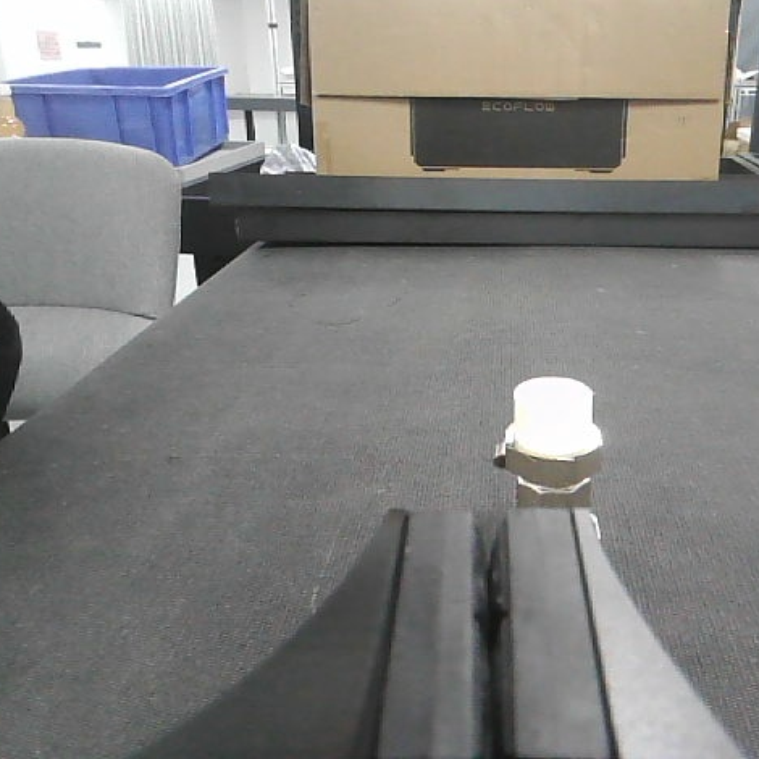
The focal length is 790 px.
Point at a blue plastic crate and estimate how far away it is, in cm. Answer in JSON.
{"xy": [113, 105], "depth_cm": 132.6}
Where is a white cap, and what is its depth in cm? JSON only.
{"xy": [554, 446], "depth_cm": 31.1}
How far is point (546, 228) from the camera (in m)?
0.888
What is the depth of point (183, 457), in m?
0.462
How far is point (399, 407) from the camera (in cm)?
52.5
